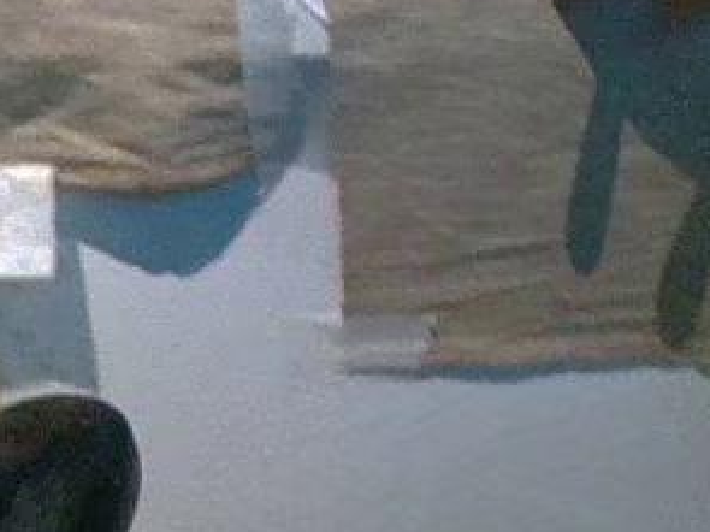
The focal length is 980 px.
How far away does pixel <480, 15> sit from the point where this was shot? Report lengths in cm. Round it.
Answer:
That's 41 cm.
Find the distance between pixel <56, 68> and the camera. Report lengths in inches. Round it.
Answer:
Roughly 17 in from the viewpoint.
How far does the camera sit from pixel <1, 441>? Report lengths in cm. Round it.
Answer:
Approximately 8 cm.
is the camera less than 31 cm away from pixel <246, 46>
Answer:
no
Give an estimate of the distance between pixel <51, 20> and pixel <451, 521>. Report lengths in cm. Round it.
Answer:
The distance is about 34 cm.
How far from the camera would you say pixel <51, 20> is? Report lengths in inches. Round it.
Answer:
That's 17 in.
